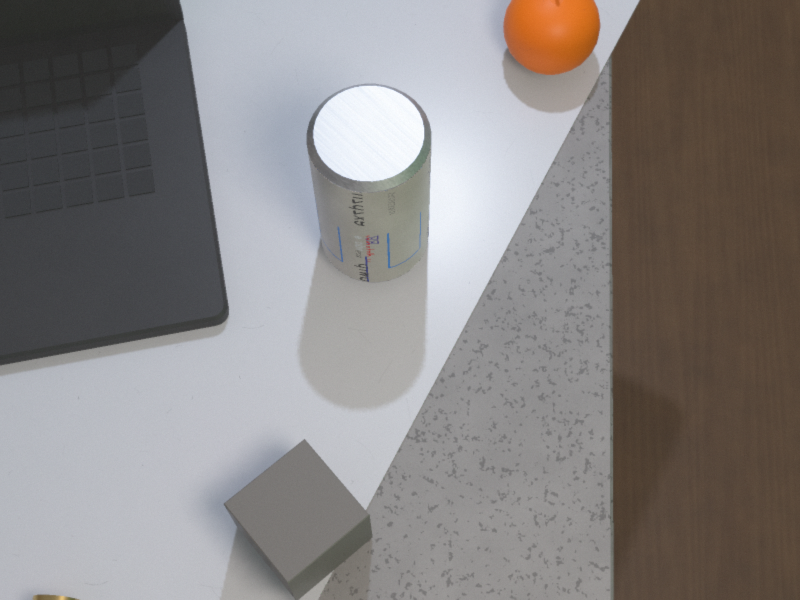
### Which is the closer of the two, the can @ (371, 180) or pixel (176, 119)?
I'd say the can @ (371, 180).

### What's the camera's distance to the block @ (300, 519), in cm?
The camera is 62.2 cm from the block @ (300, 519).

### Pixel (298, 204) is how far from the camera, in cm?
Maybe 75.5 cm.

### Which is farther out, pixel (117, 99) or pixel (779, 177)?
Pixel (779, 177) sits farther back.

### Distance of pixel (259, 236) from camera < 40 cm?
No.

### Depth of pixel (84, 142) from the viewer, in cm?
Depth: 75.9 cm.

### Checking: how far is pixel (419, 197) from my camera right now, in cm?
Approximately 65.8 cm.

### If you measured straight from the can @ (371, 180) to the block @ (300, 519) with a ruler, what would you get, in cm?
It comes to 17.8 cm.

